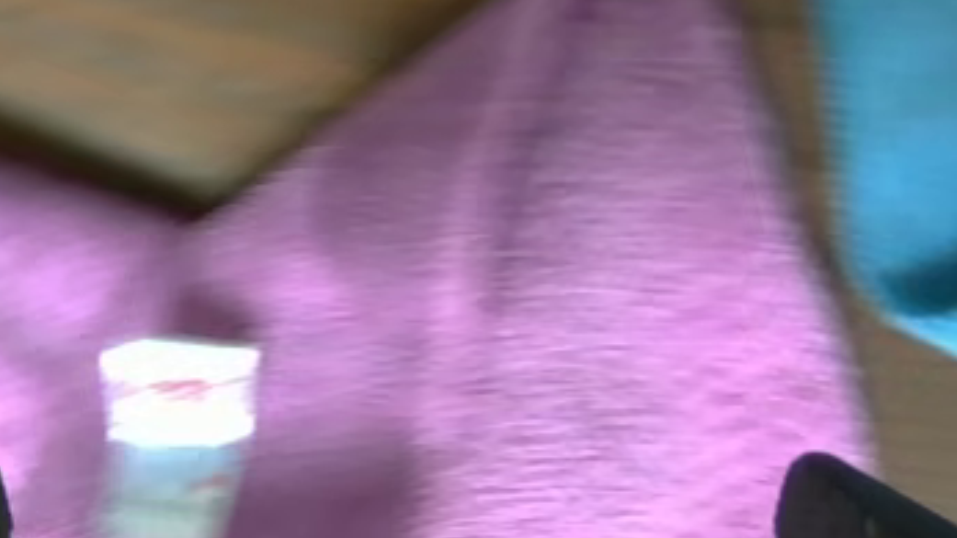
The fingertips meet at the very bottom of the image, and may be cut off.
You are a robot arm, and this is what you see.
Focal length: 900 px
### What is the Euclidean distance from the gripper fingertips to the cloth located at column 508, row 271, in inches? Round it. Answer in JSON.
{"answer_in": 4}

